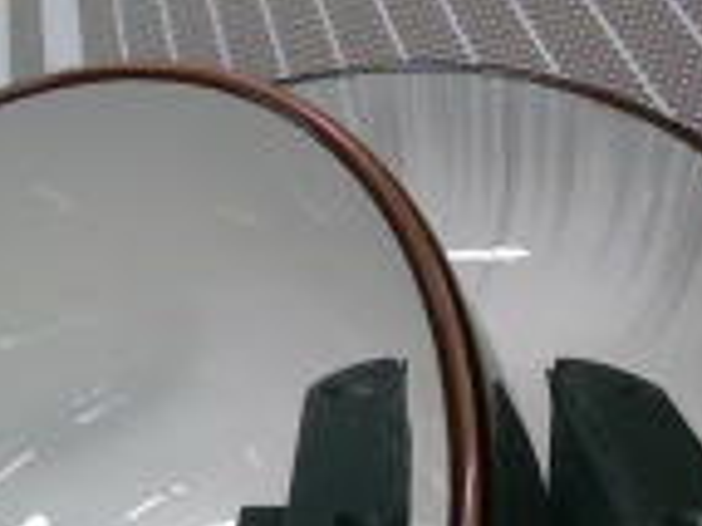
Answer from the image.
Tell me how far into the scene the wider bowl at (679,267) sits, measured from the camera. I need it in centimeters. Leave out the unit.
14.8
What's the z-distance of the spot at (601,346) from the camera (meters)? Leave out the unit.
0.157
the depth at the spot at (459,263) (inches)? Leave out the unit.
7.0
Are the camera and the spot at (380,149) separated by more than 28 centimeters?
no
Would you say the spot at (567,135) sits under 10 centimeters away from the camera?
no
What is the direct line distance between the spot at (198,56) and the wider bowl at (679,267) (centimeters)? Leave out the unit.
15.4
